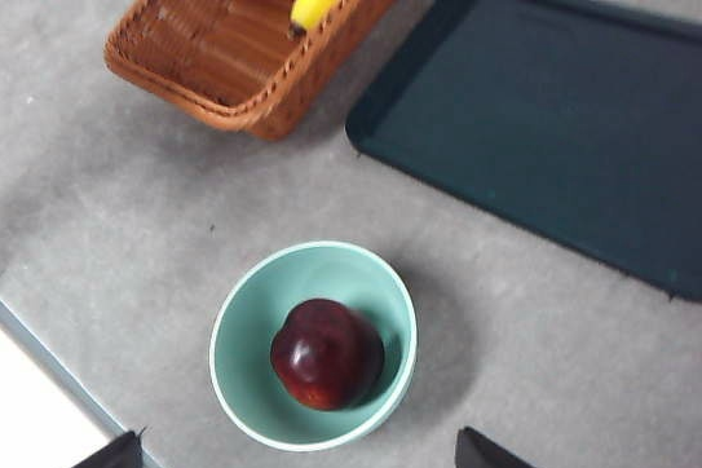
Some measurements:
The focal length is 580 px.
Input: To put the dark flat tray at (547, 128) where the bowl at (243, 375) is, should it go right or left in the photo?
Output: left
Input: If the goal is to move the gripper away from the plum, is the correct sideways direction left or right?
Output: left
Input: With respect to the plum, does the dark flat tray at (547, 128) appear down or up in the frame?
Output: up
